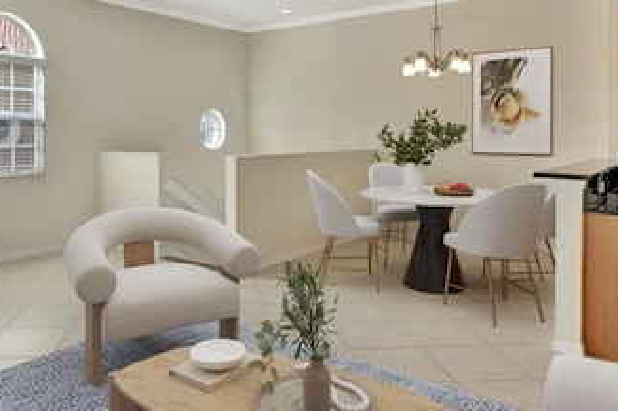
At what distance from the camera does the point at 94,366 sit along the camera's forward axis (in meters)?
2.71

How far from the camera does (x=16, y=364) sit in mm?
2928

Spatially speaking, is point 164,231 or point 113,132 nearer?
point 164,231

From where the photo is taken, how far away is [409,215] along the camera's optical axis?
5146 mm

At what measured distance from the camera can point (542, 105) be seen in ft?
18.8

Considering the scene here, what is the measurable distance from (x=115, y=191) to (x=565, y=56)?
5030 millimetres

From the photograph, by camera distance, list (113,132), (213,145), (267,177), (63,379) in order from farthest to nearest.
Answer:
(213,145) > (113,132) > (267,177) > (63,379)

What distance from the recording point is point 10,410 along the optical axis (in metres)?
2.43

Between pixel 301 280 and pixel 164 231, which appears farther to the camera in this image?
pixel 164 231

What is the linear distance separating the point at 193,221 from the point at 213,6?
414 centimetres

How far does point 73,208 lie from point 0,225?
2.63 feet

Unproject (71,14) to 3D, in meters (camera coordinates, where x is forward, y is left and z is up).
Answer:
(5.42, 2.71, 2.17)

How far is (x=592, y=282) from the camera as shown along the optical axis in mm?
3312

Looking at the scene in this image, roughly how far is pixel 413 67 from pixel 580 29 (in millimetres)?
1846

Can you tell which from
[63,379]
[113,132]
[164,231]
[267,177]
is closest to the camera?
[63,379]

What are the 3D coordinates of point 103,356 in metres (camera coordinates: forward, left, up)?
(3.08, 1.23, -0.89)

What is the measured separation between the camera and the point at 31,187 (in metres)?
5.25

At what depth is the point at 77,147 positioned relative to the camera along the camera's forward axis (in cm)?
564

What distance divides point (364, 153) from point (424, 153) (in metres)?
1.95

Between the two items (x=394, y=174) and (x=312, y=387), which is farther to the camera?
(x=394, y=174)

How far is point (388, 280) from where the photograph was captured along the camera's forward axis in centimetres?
492

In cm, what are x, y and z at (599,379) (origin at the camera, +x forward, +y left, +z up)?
(171, -83, -49)

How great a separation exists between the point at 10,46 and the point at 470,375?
16.9 feet
